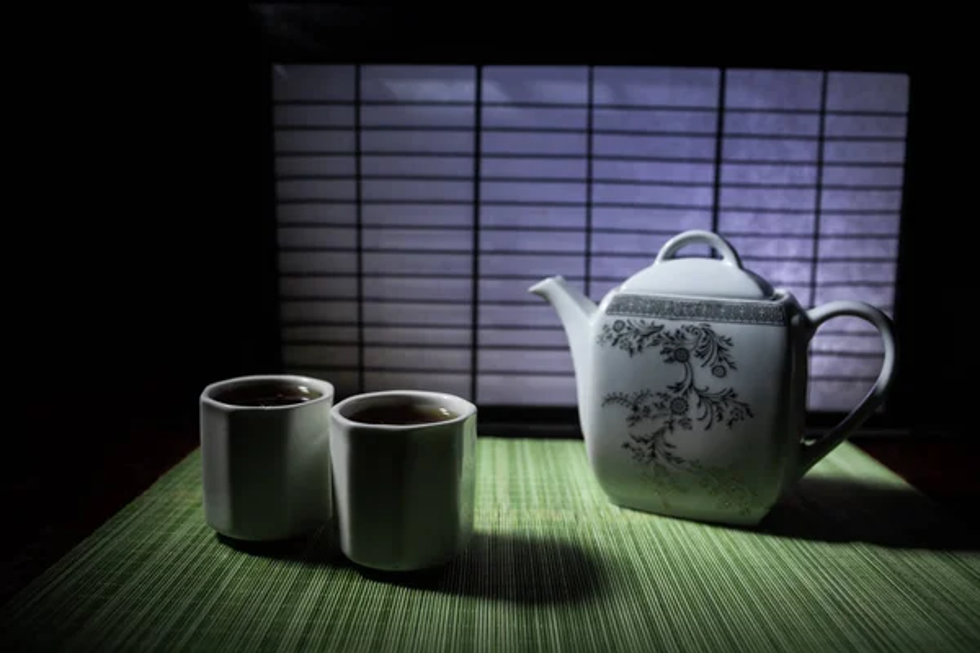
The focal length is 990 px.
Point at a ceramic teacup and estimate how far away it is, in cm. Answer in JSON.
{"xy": [404, 477], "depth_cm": 44.6}
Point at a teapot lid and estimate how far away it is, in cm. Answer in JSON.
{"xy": [698, 271], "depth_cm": 52.1}
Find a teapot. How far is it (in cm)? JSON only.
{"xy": [699, 384], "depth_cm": 50.7}
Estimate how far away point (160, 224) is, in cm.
86.7
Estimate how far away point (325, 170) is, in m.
0.880
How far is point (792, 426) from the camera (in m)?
0.507
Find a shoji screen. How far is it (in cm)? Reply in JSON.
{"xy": [572, 208], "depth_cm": 86.2}
